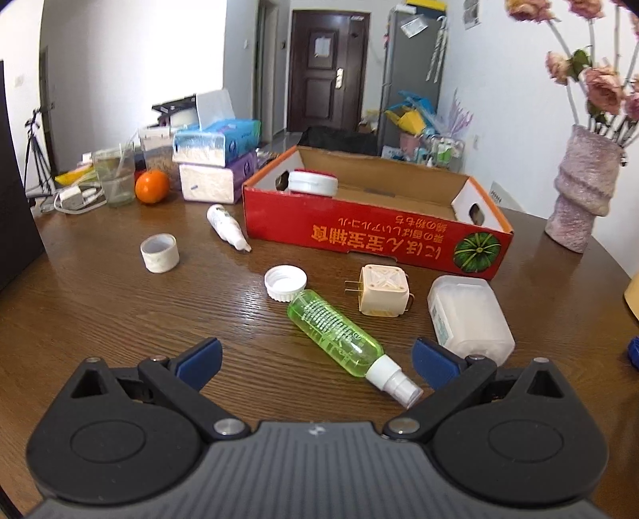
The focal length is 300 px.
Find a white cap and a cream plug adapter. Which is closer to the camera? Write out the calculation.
White cap: pixel (285, 282), depth: about 29.4 cm
Cream plug adapter: pixel (383, 290), depth: about 26.6 cm
Depths: 26.6 < 29.4
Closer: cream plug adapter
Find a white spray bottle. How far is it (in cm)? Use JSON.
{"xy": [227, 226], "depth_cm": 36.0}
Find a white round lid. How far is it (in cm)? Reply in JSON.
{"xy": [312, 183], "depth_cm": 30.4}
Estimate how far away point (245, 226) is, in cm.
41.1
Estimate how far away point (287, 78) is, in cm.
399.2
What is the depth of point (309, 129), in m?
1.71
